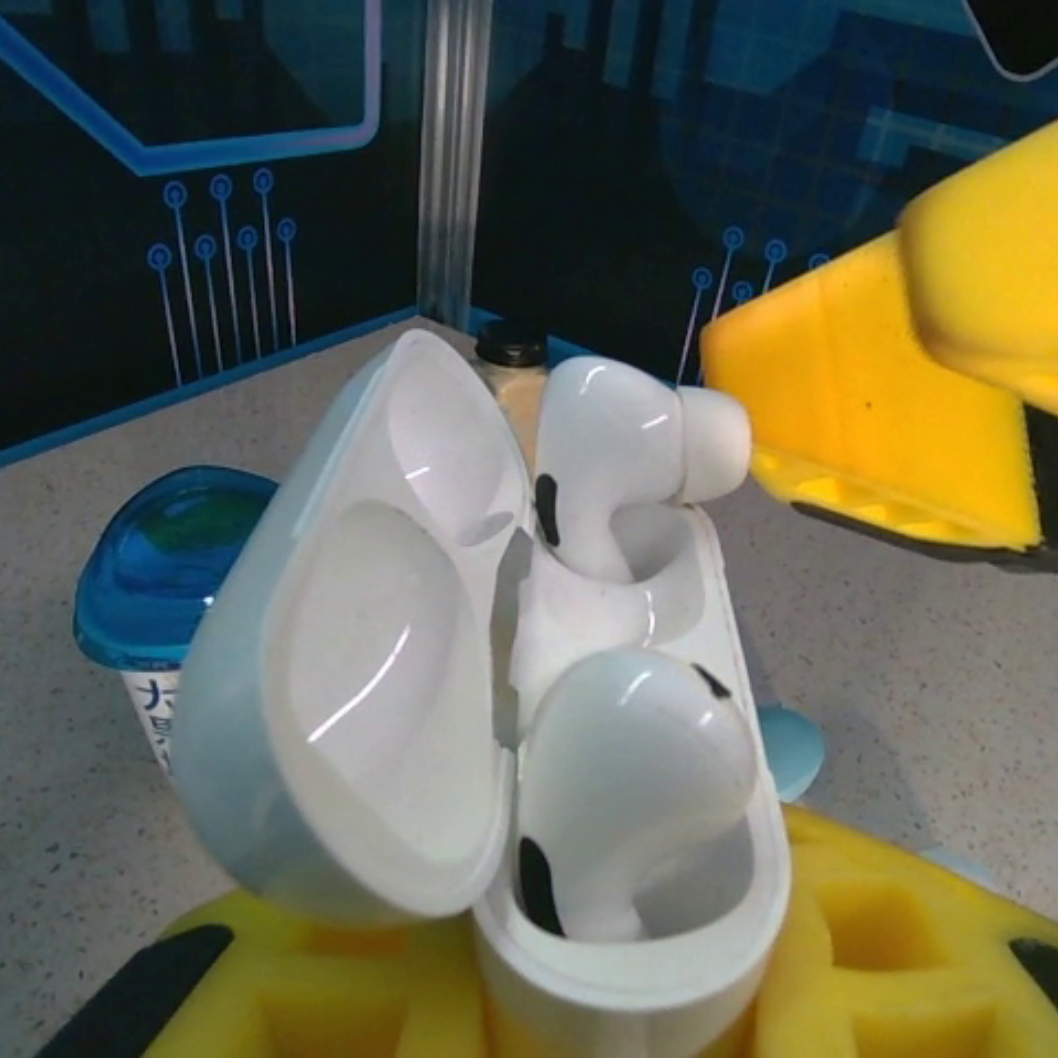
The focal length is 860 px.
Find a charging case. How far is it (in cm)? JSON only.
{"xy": [393, 622], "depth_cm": 5.8}
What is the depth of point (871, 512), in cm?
13.0
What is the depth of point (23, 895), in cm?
30.3
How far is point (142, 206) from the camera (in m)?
0.555
